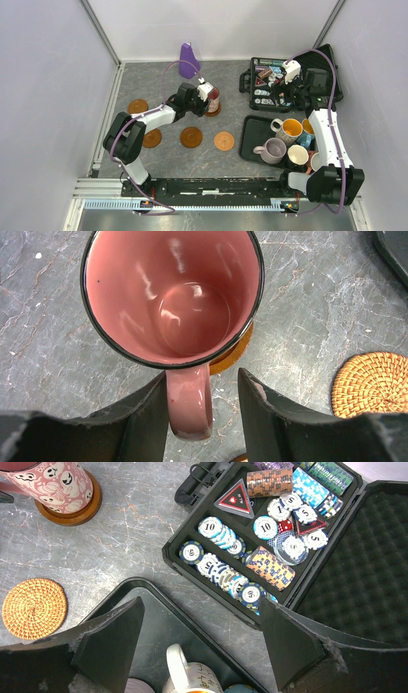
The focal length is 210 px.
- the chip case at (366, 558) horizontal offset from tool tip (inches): right 10.1
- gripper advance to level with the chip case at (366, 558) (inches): 5.8
